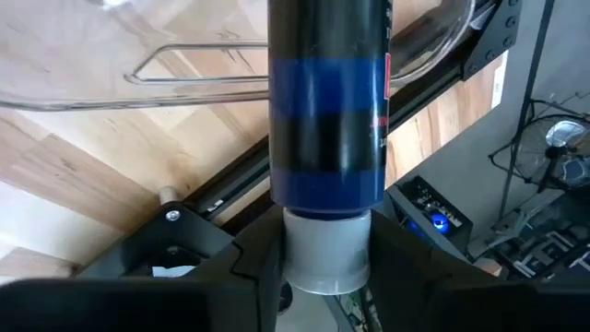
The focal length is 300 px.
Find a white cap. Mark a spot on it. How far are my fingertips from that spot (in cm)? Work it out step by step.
Where the fingertips would meet: at (324, 219), depth: about 10.9 cm
White cap: at (326, 248), depth: about 8.3 cm
Ahead = object depth - fingertip depth = 8.3 - 10.9 = -2.6 cm
Right of the fingertips: about -0.2 cm
Down from the fingertips: about 0.4 cm
Distance = sqrt(ahead^2 + right^2 + down^2) = sqrt((-2.6)^2 + (-0.2)^2 + 0.4^2) = 2.6 cm
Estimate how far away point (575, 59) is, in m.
2.20
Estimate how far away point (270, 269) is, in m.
0.07
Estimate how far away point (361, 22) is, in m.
0.07
